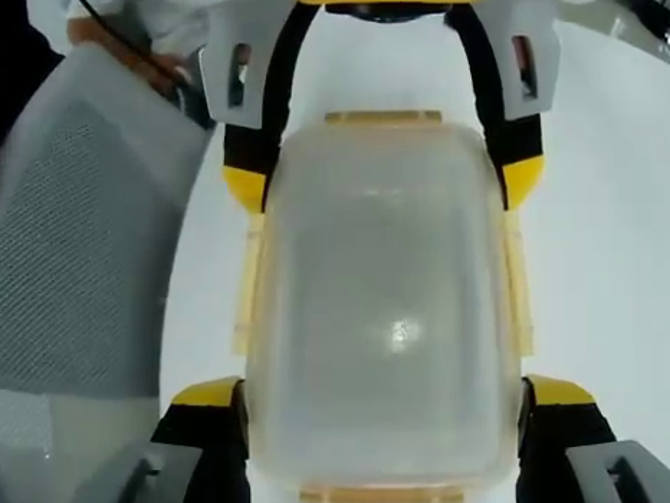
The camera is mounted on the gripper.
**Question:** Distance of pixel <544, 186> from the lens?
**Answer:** The estimated depth of pixel <544, 186> from the camera is 19 cm.

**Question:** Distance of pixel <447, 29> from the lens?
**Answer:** The estimated depth of pixel <447, 29> from the camera is 29 cm.

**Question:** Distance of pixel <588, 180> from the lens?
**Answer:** The estimated depth of pixel <588, 180> from the camera is 19 cm.

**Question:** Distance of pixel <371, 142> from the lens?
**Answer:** The estimated depth of pixel <371, 142> from the camera is 14 cm.

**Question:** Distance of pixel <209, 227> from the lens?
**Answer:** The estimated depth of pixel <209, 227> from the camera is 23 cm.

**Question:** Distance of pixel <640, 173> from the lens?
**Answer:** The estimated depth of pixel <640, 173> from the camera is 18 cm.

